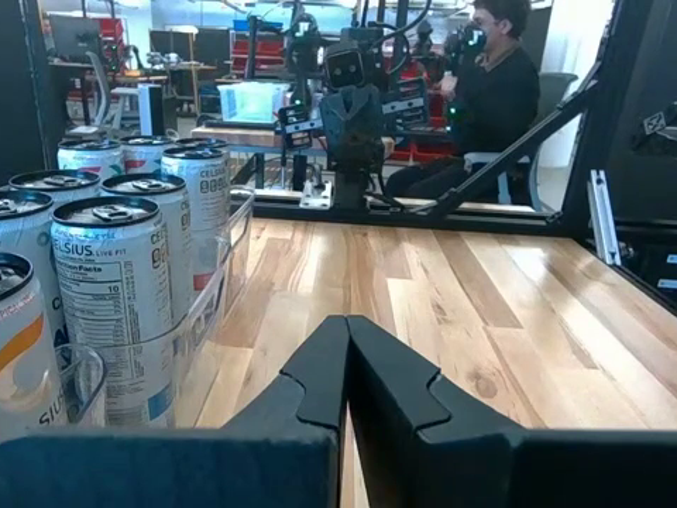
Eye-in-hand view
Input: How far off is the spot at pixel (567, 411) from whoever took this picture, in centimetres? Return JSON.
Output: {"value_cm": 38.2}
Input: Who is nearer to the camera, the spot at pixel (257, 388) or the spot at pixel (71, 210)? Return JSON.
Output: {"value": "spot at pixel (71, 210)"}
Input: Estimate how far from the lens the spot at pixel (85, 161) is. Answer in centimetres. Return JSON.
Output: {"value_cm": 41.5}
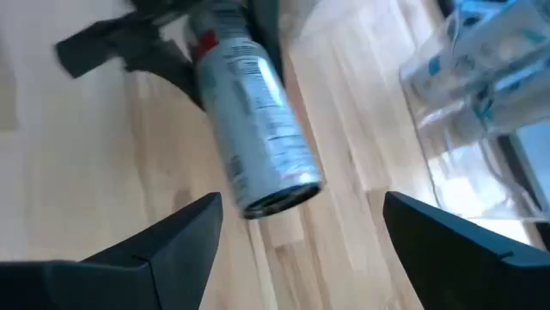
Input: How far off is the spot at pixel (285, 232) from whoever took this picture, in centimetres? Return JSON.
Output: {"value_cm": 27.7}
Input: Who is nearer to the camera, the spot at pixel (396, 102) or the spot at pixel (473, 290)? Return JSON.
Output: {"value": "spot at pixel (473, 290)"}
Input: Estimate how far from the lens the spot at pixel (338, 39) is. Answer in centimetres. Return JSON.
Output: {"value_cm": 38.1}
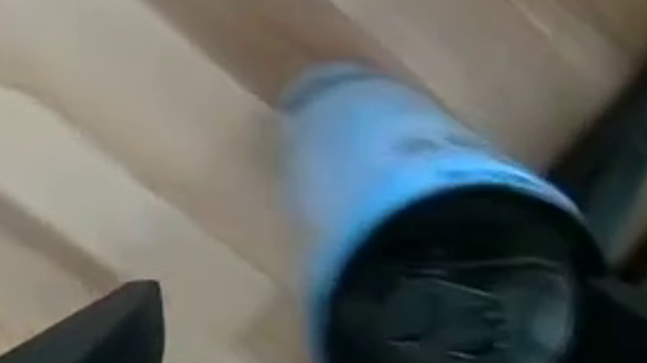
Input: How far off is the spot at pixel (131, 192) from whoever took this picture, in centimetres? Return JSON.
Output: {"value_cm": 27.2}
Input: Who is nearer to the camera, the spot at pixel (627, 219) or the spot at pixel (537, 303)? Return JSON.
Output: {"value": "spot at pixel (537, 303)"}
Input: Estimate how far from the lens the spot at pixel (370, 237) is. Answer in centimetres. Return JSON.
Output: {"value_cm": 13.6}
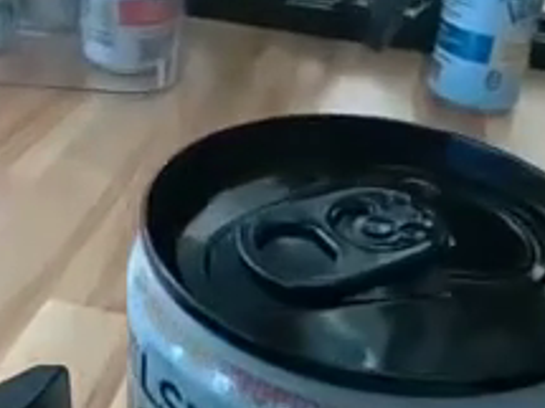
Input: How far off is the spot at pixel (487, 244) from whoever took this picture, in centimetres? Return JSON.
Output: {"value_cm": 9.7}
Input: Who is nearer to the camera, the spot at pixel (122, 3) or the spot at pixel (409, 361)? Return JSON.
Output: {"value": "spot at pixel (409, 361)"}
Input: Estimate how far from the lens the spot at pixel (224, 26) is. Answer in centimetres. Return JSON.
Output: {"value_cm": 61.1}
